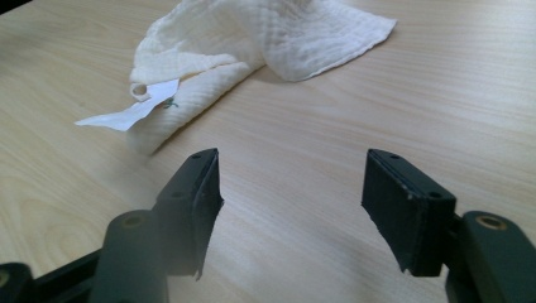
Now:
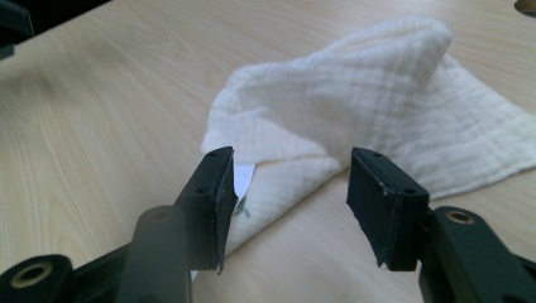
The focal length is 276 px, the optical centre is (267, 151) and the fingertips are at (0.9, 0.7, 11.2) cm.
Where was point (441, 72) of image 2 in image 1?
[317, 1]
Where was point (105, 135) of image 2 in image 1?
[33, 101]
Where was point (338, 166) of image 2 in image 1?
[247, 67]
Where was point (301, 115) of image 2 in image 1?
[213, 39]
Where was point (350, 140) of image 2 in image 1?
[254, 48]
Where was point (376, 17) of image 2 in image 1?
out of view
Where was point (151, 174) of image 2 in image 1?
[86, 115]
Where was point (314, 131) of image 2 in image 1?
[224, 49]
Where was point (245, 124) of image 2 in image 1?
[168, 57]
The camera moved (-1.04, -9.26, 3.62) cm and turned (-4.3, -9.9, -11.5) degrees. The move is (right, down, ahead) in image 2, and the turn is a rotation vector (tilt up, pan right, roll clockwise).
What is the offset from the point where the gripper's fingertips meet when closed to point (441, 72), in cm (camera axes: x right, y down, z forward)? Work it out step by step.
Match in image 1: (317, 1)
Lens distortion: small
Corrected for the turn = (317, 1) rotated by (4.3, 9.9, 11.5) degrees = (407, -17)
Disparity in y = -17 - 72 = -89 px
Pixels from centre = -17 - 151 = -168 px
Depth = (focal length * move down - pixels from centre * move ahead) / disparity = (276 * (-9.26) - (-168) * 3.62) / (-89) = (-2555.76 - (-608.16)) / (-89) = -1947.6 / (-89) = 21.9 cm
Right of the camera ≈ 14.0 cm
Down from the camera ≈ -6.3 cm
From the fingertips = (right, down, depth) - fingertips = (14.0, -6.3, 21.9) - (0.9, 0.7, 11.2) = (13.1, -7.0, 10.7) cm
If I closed now, would that point be between the fingertips? no
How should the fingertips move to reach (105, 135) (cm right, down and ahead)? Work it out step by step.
Match in image 1: (33, 101)
Lens distortion: small
Corrected for the turn = (33, 101) rotated by (4.3, 9.9, 11.5) degrees = (116, 49)
Disparity in y = 49 - 135 = -86 px
Pixels from centre = 49 - 151 = -102 px
Depth = (focal length * move down - pixels from centre * move ahead) / disparity = (276 * (-9.26) - (-102) * 3.62) / (-86) = (-2555.76 - (-369.24)) / (-86) = -2186.52 / (-86) = 25.4 cm
Right of the camera ≈ -15.0 cm
Down from the camera ≈ -1.4 cm
From the fingertips = (right, down, depth) - fingertips = (-15.0, -1.4, 25.4) - (0.9, 0.7, 11.2) = (-15.9, -2.1, 14.2) cm
If I closed now, would that point be between the fingertips? no
